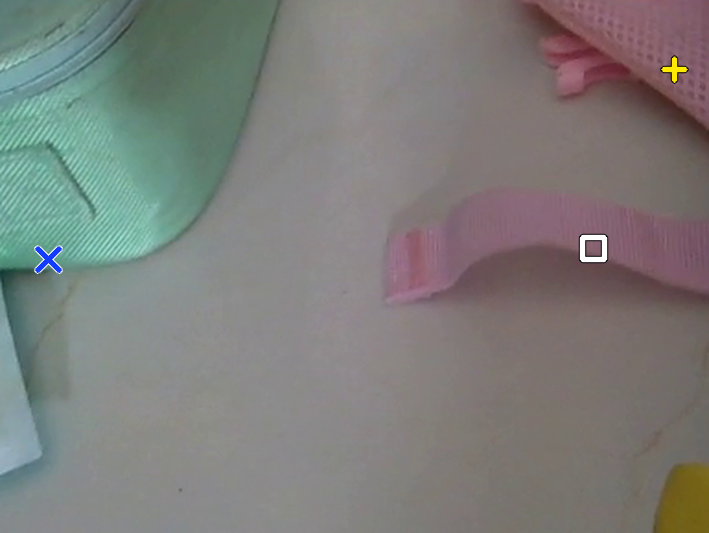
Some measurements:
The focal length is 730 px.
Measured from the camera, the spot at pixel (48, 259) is 25.4cm away.
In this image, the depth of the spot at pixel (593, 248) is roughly 19.8cm.
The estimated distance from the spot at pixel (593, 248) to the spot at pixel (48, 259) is 18.3cm.
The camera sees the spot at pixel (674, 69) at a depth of 22.4cm.
